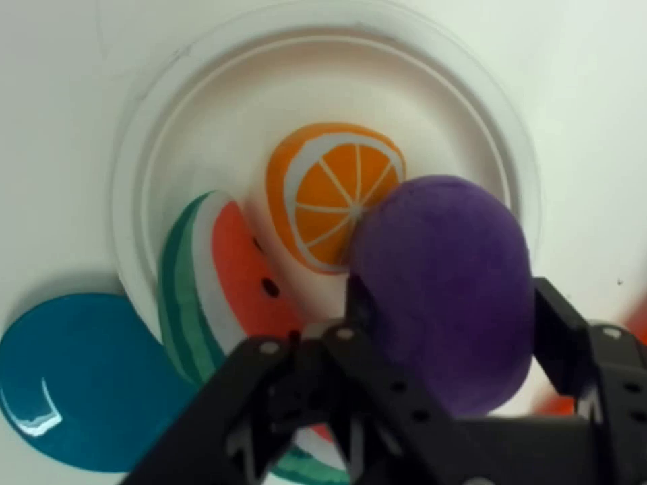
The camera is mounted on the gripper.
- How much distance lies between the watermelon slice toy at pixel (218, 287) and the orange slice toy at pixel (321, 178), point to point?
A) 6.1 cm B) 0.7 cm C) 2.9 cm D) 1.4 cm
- A) 6.1 cm
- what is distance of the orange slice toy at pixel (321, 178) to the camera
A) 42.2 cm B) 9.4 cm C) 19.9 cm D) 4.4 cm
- C) 19.9 cm
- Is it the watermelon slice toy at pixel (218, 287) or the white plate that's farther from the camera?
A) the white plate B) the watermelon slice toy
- A) the white plate
